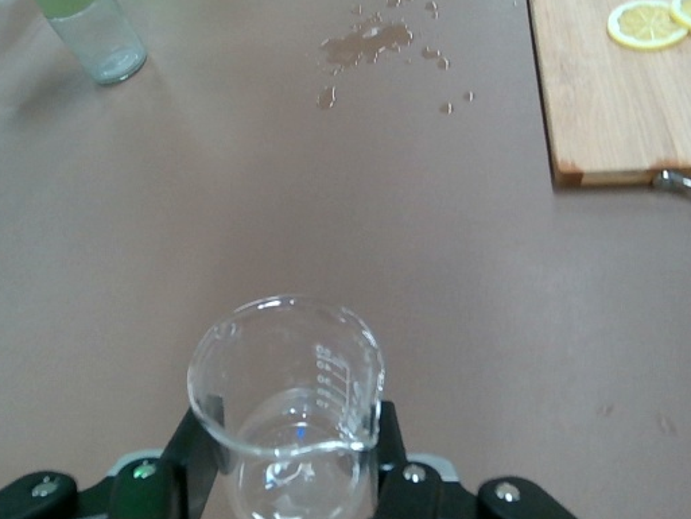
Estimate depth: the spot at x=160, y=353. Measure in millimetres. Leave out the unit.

362

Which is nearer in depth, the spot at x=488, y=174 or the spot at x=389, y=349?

spot at x=389, y=349

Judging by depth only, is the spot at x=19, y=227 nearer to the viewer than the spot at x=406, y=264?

no

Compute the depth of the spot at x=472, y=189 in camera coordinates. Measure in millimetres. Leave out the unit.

383

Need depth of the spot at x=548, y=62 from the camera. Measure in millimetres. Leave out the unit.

412

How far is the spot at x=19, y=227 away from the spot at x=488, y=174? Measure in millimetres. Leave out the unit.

414

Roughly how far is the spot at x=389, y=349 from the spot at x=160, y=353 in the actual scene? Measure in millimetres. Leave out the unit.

160

